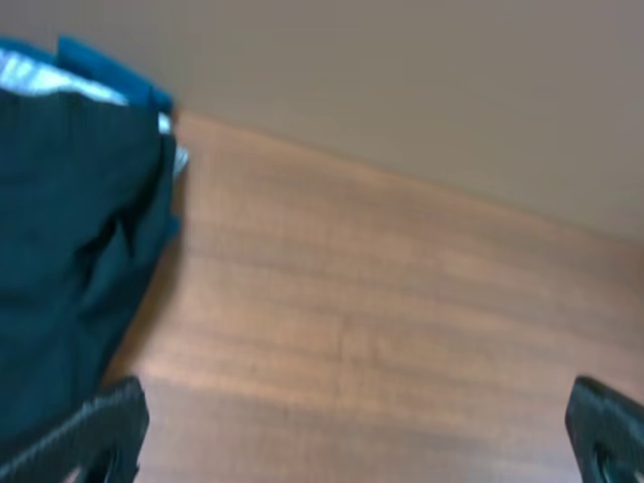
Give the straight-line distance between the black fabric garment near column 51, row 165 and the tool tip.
It's 0.405 m.
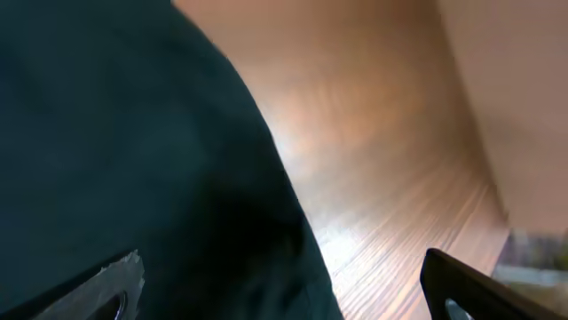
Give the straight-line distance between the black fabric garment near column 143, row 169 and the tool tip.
It's 0.178 m.
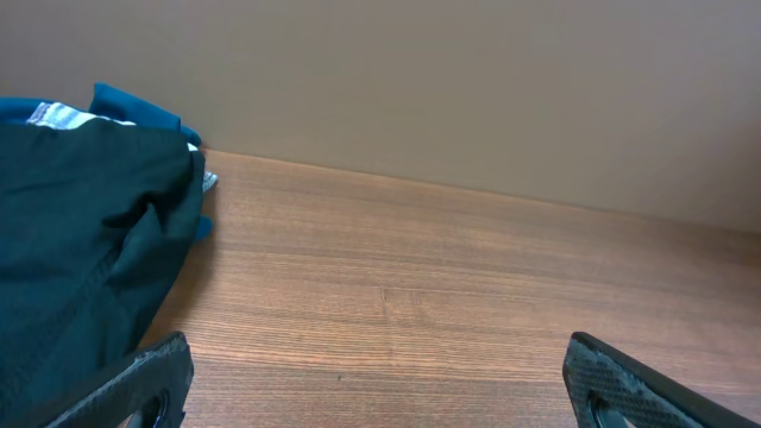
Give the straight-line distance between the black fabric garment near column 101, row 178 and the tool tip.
It's 0.350 m.
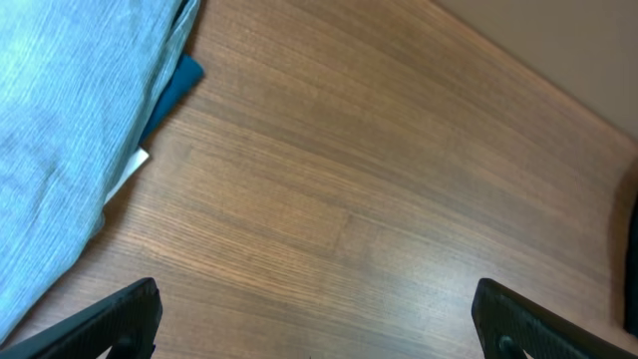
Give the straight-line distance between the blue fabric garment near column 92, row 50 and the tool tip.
It's 0.261 m.
